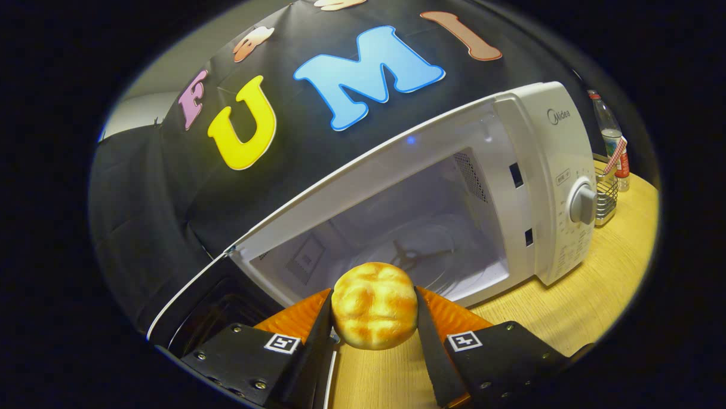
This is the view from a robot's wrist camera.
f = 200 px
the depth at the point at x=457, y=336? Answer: 5.6 cm
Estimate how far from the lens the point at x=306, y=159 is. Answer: 51.4 cm
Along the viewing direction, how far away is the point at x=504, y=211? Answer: 13.2 cm
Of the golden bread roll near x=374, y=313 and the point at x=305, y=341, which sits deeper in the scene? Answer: the golden bread roll near x=374, y=313
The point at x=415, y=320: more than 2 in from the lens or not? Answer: yep
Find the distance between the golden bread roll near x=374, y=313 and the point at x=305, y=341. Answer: 4.7 cm
